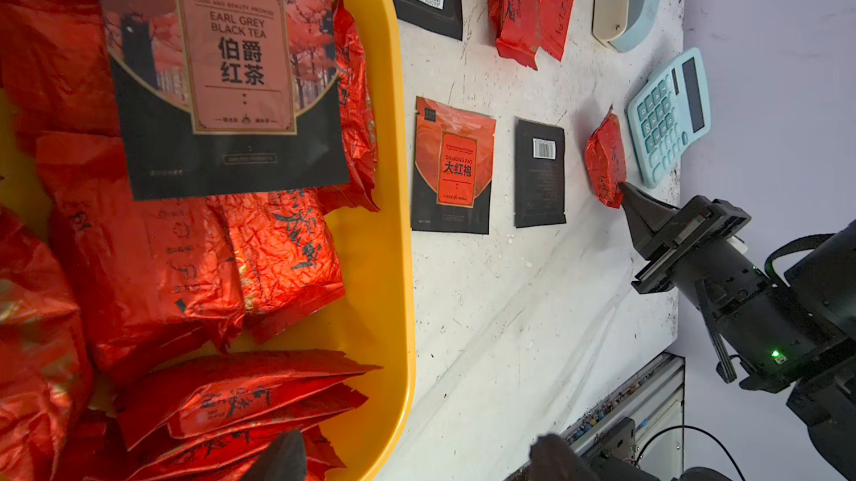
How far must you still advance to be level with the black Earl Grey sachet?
That'd be 9.1 centimetres.
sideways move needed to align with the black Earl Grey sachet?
7.4 centimetres left or so.
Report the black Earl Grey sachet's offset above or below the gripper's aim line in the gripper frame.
That's 7.7 centimetres up, gripper frame.
